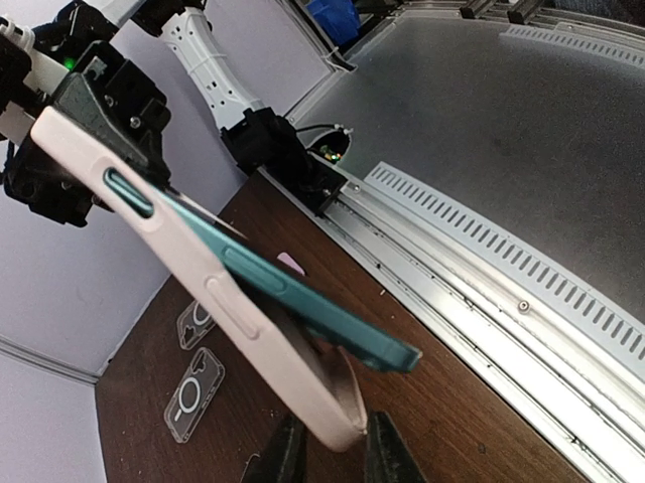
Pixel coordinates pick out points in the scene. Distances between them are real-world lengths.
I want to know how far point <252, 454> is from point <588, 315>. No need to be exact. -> 0.40 m
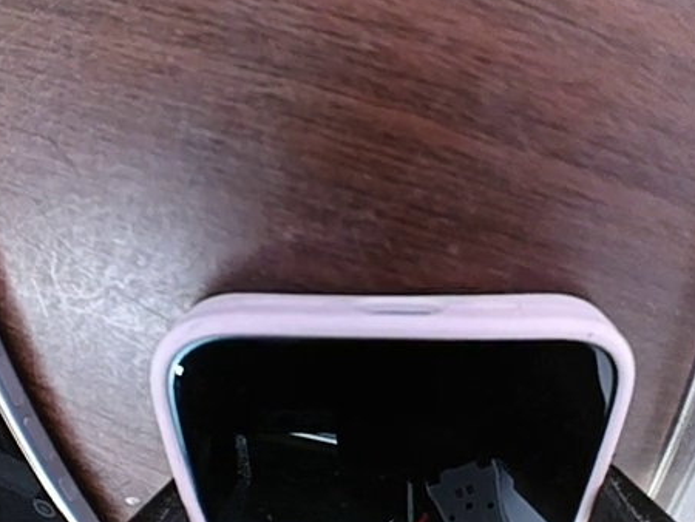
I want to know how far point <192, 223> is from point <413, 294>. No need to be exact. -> 0.04 m
